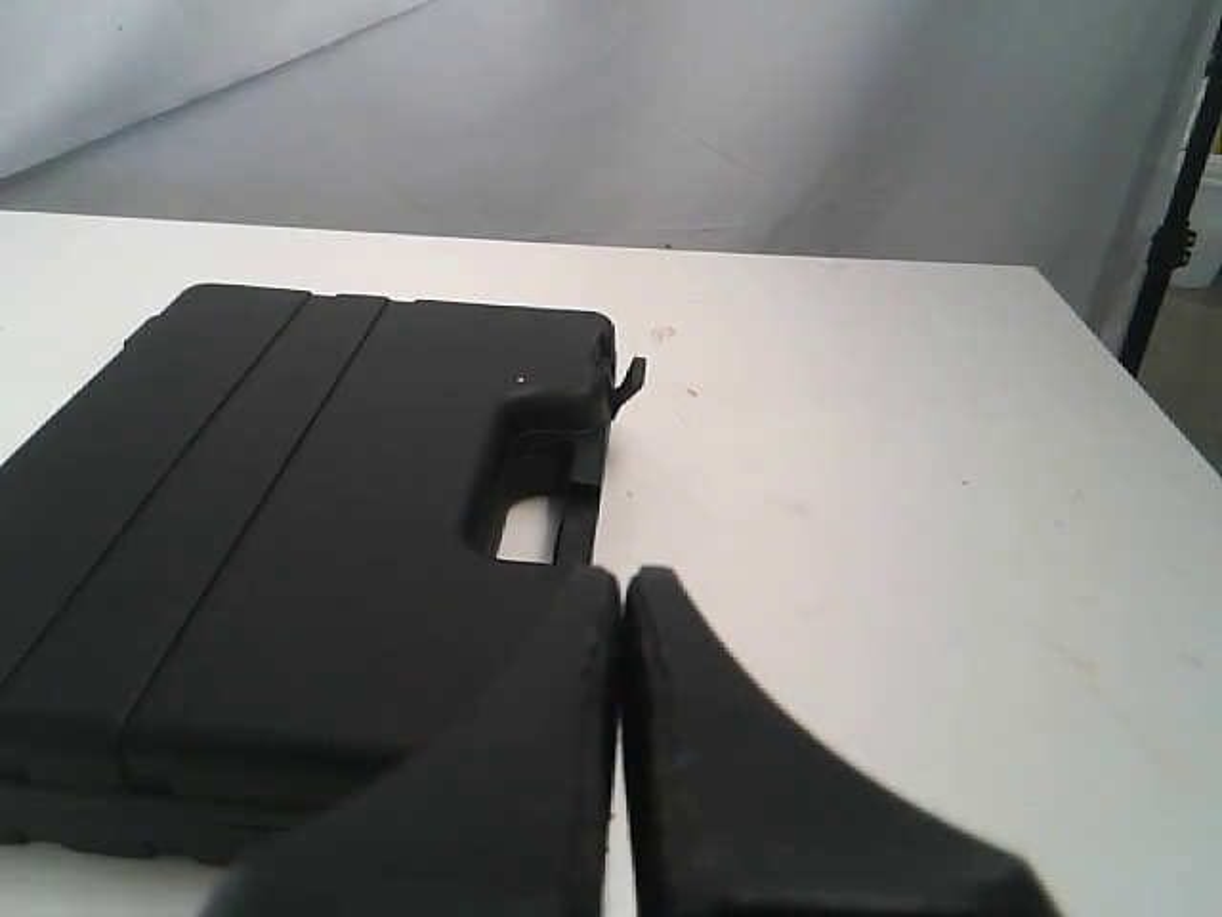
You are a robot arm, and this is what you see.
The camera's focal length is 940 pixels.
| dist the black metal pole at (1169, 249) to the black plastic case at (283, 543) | 36.4 inches |
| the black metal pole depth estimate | 36.6 inches |
